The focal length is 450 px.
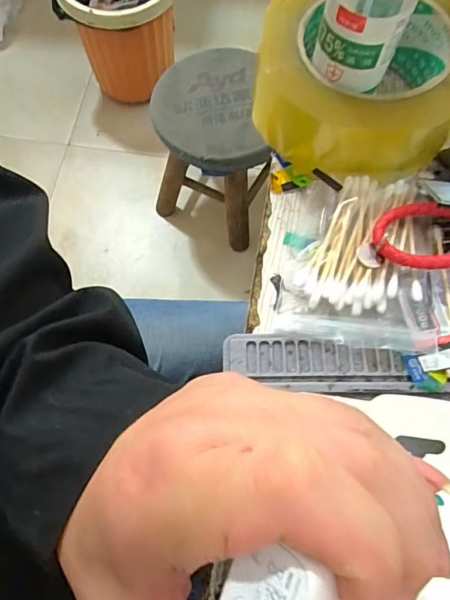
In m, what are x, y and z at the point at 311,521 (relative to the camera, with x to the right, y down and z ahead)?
(0.018, 0.047, 0.099)

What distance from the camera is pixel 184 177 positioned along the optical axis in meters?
1.01

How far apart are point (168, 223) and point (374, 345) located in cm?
91.4

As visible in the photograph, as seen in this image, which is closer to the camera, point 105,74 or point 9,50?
point 105,74

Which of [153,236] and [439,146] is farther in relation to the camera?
[153,236]

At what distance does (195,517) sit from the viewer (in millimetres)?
110

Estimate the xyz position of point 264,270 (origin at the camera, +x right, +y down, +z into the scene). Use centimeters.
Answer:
(2.0, -1.7, 25.5)

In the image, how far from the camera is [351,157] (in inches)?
10.36

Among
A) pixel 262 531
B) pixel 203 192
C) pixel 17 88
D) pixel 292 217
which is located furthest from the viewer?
pixel 17 88

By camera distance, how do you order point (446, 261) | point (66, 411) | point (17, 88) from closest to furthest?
point (66, 411) → point (446, 261) → point (17, 88)

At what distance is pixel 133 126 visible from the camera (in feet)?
3.82

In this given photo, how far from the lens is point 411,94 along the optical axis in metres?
0.24

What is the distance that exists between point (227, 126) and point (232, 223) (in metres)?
0.23

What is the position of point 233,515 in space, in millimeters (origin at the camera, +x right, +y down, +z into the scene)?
(1, 49, 105)

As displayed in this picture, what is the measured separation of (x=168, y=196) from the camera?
3.465 ft

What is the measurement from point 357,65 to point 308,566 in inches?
8.72

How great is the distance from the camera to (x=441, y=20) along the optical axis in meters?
0.26

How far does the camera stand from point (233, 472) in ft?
0.35

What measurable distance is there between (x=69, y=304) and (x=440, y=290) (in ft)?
0.62

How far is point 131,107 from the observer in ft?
3.94

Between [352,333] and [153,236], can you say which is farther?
[153,236]

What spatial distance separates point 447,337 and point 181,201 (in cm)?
93.5

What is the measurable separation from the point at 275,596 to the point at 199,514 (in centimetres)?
2.5
